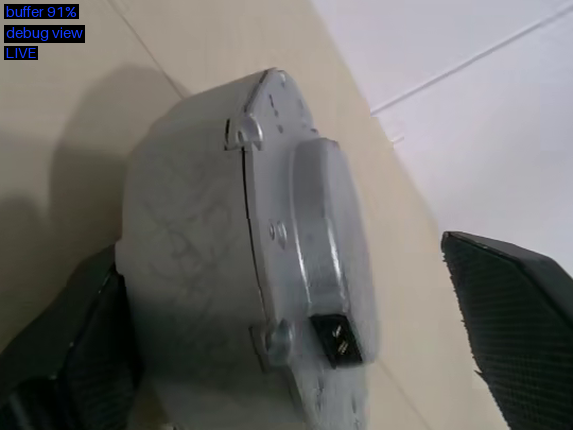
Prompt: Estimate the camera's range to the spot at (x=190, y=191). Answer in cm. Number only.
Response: 7.1

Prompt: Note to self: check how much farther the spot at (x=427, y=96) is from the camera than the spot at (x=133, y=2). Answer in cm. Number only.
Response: 39.5

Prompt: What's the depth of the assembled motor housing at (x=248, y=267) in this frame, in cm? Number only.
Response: 6.6

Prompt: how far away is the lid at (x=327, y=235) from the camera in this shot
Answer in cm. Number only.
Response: 7.7

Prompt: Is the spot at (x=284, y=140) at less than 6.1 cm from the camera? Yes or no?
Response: No.

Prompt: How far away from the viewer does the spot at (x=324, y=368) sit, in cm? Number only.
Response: 8.0

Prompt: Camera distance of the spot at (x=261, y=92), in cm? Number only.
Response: 8.4

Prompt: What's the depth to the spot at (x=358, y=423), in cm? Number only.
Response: 9.6

